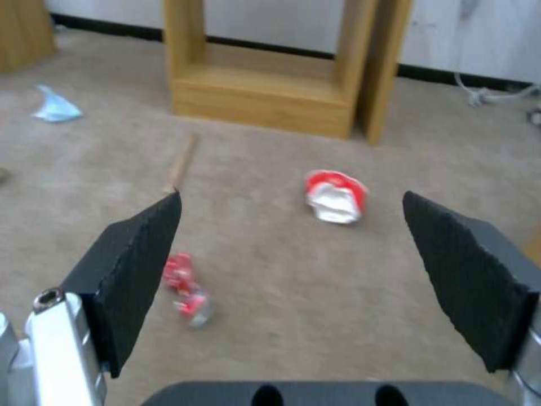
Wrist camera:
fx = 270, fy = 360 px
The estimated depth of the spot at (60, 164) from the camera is 68.8 centimeters.
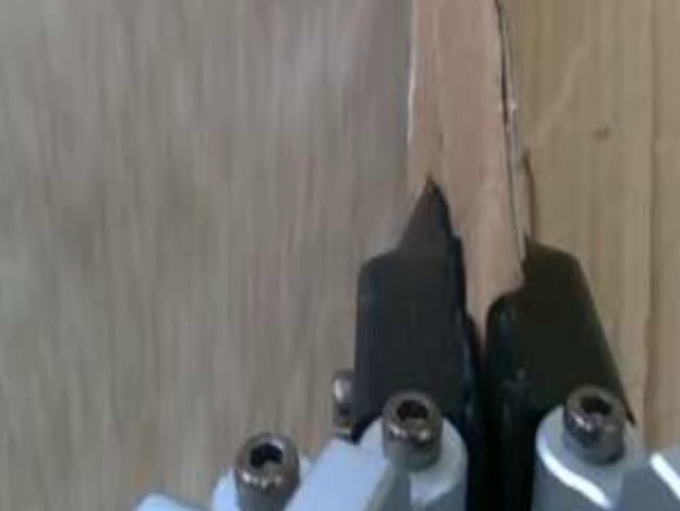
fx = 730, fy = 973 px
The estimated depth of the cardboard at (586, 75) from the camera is 14.9 centimeters.
